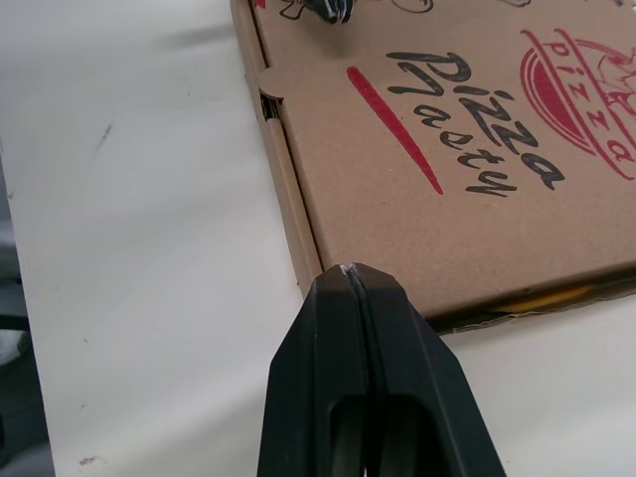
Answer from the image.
Input: is the spot at pixel (94, 383) further away than 10 in from cam
Answer in JSON.
Output: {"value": false}
Input: What is the depth value of the spot at pixel (62, 203) in inches? Roughly is fine. Answer in JSON.
Output: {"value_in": 6}
Input: camera to the spot at pixel (255, 309) longer than camera to the spot at pixel (26, 102)? Answer in JSON.
Output: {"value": false}
Input: whats closer to the camera the spot at pixel (98, 103) or the spot at pixel (389, 176)
Answer in JSON.
Output: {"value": "spot at pixel (389, 176)"}
Input: I want to know how far the spot at pixel (129, 170) is from the camera. Answer in inches. Roughly is fine. Answer in JSON.
Output: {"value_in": 7}
